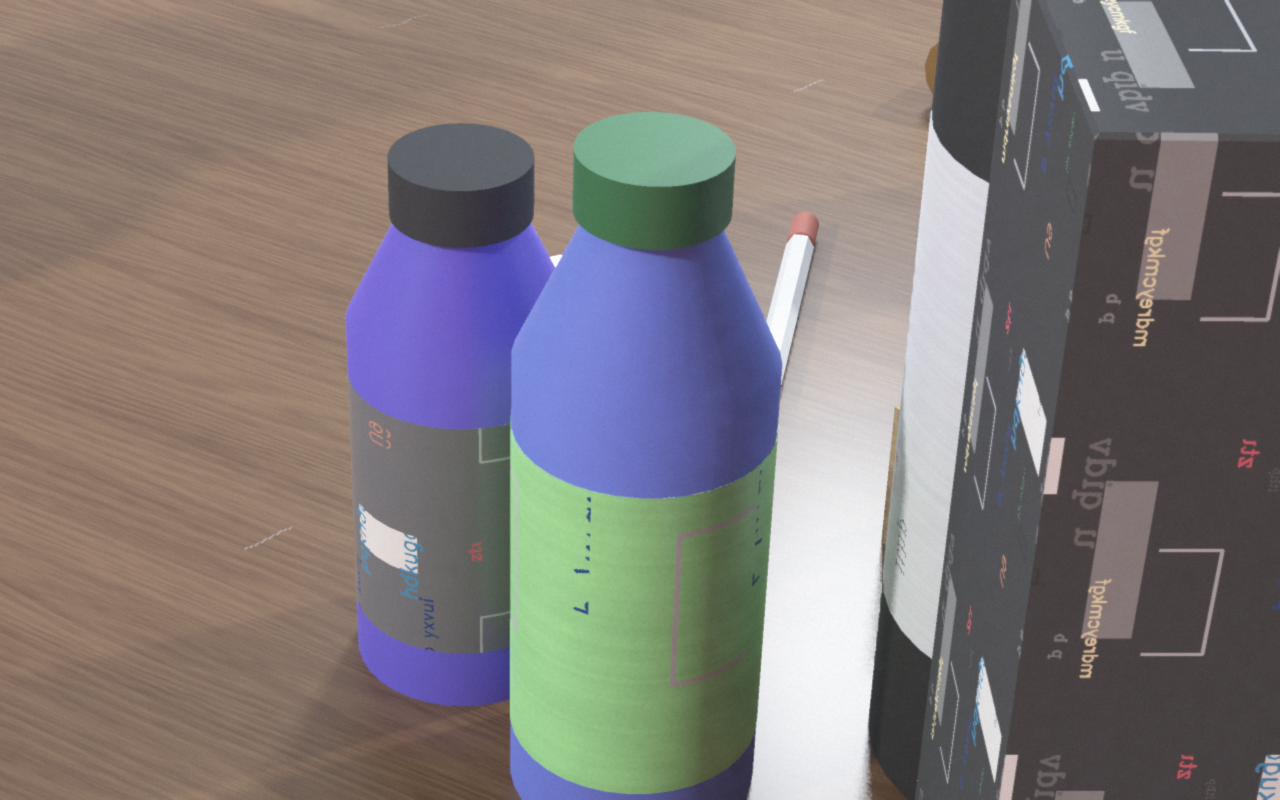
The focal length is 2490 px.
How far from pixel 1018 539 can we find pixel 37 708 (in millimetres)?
249

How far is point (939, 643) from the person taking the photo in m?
0.48

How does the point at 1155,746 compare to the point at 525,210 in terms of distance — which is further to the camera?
the point at 525,210

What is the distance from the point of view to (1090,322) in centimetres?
36.6

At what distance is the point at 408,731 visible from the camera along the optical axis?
0.55 metres

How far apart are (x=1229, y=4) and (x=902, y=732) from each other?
0.643 ft

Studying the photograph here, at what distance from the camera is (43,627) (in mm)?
574

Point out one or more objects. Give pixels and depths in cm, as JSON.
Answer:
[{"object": "bottle", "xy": [441, 411], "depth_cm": 51.2}]

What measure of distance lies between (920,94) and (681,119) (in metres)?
0.37

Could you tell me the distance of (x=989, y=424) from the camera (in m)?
0.43

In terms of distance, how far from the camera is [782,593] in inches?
23.35

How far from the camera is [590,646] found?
0.49m

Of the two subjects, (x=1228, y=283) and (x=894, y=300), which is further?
(x=894, y=300)

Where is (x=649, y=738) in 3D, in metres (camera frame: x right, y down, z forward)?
(0.002, 0.068, 0.502)

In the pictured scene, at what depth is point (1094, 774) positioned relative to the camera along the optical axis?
414mm

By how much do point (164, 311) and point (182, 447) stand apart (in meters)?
0.07

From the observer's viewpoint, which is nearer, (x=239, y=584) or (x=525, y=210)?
(x=525, y=210)

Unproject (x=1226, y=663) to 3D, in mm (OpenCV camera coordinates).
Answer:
(95, 43, 402)
